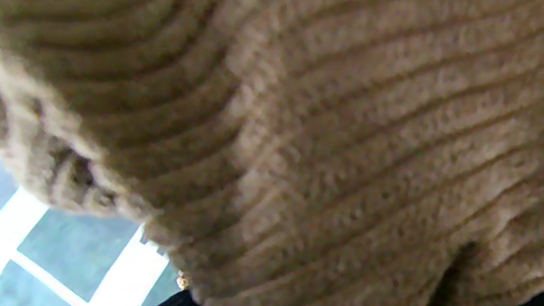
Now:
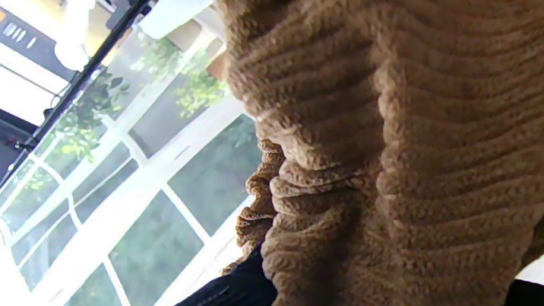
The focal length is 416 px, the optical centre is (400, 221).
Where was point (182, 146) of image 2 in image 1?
[29, 202]
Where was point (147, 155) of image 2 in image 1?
out of view
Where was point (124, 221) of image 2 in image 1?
out of view
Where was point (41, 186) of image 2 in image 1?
out of view
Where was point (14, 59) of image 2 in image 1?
out of view
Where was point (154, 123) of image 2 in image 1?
out of view
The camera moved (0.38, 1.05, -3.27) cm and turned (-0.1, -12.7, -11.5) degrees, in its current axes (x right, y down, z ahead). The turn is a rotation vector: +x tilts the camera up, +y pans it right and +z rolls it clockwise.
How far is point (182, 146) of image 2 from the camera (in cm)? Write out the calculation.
In image 1: (29, 202)
Lens distortion: small
Corrected for the turn = (29, 202) rotated by (0.1, 12.7, 11.5) degrees = (178, 150)
Shift in x = 178 − 182 = -4 px, too small to triangulate
Depth by eye ≈ 78.7 cm
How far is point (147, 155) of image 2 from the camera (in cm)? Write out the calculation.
In image 1: out of view, so can't triangulate
Depth by eye ≈ 82.0 cm
